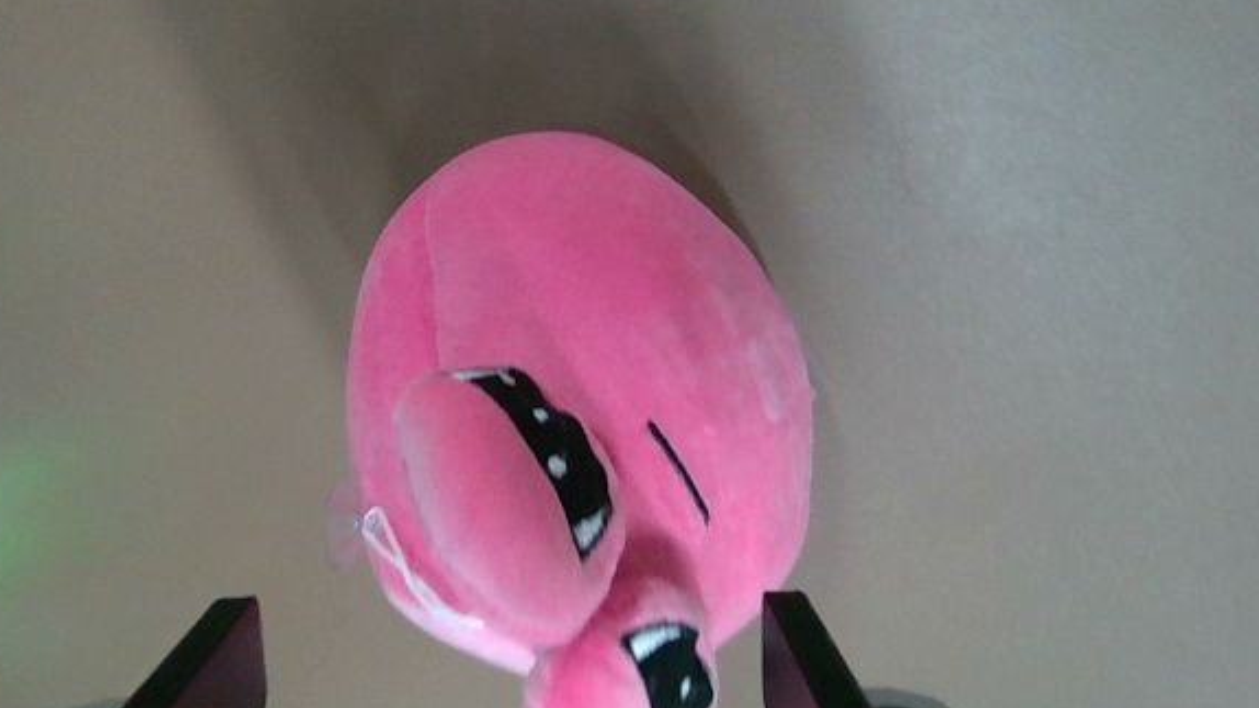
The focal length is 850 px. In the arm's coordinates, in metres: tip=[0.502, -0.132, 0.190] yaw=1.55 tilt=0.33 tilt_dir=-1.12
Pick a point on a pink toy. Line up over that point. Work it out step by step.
Pink toy: pixel (580, 395)
Where the gripper would land: (516, 603)
Error right in the image: about -0.003 m
Error up in the image: about 0.020 m
Image right, in the arm's axes = (cos(yaw), sin(yaw)) = (cos(1.55), sin(1.55)) = (0.021, 1.000)
Image up, in the arm's axes = (-sin(yaw), cos(yaw)) = (-1.000, 0.021)
Move = error right * image right + error up * image up = -0.003 * (0.021, 1.000) + 0.020 * (-1.000, 0.021) = (-0.020, -0.003) m
Target = tip + move = (0.502, -0.132) + (-0.020, -0.003) = (0.482, -0.135) m
Length of the move = sqrt((-0.020)^2 + (-0.003)^2) = 0.02022 m
Lined up before moving (within 0.02 m)? 0.02022 >= 0.02, so no
